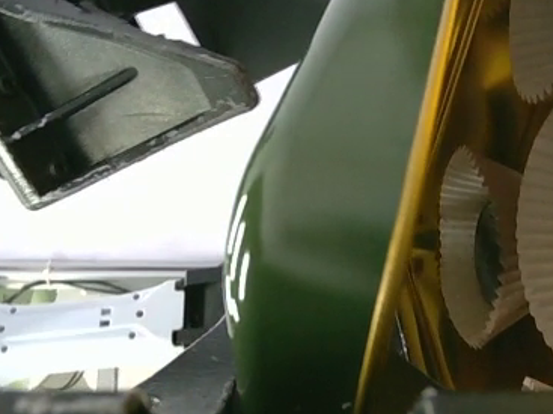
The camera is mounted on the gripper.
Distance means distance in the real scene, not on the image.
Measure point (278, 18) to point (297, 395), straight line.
20.4 centimeters
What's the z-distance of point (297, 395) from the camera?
8.0 centimeters
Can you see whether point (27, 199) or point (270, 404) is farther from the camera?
Point (27, 199)
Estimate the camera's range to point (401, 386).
7.9 centimeters
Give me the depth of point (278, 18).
25.4 centimeters
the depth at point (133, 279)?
86.2 centimeters
